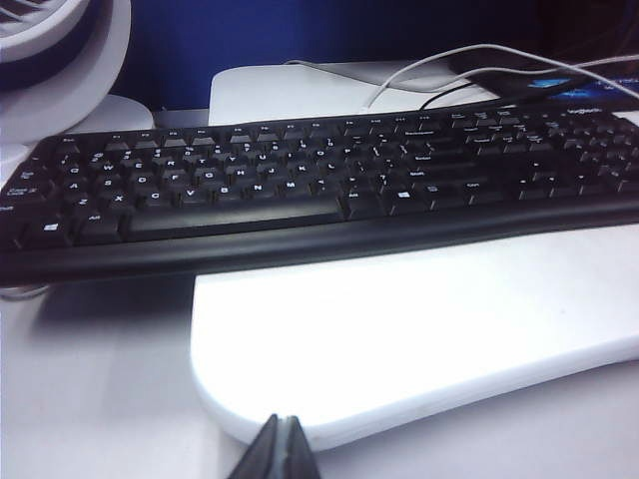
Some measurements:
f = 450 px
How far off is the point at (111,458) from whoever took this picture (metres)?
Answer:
approx. 0.154 m
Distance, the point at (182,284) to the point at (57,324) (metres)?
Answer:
approx. 0.054 m
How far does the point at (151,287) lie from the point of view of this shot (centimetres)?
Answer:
approx. 21.5 cm
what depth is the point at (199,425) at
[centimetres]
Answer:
approx. 16.4 cm
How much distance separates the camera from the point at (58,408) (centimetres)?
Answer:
approx. 16.7 cm
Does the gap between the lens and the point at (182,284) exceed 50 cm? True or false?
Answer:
false
